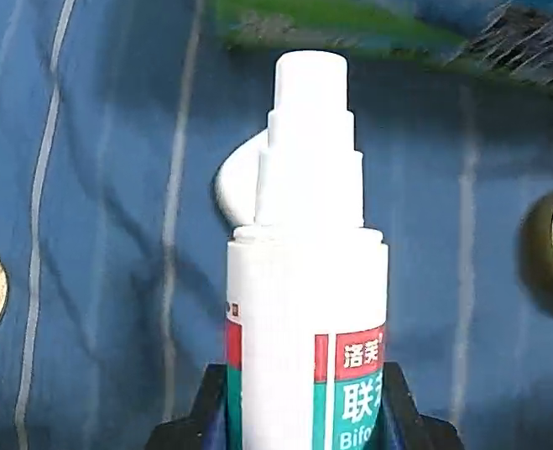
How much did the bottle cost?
Can't tell from the photo.
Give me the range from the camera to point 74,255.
22.7 centimetres
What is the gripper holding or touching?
A white bottle with a red and teal label.
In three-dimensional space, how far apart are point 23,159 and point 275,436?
19.9 centimetres
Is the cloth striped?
Yes, it has pale stripes.
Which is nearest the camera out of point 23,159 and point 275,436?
point 275,436
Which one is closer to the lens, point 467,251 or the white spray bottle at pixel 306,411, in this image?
the white spray bottle at pixel 306,411
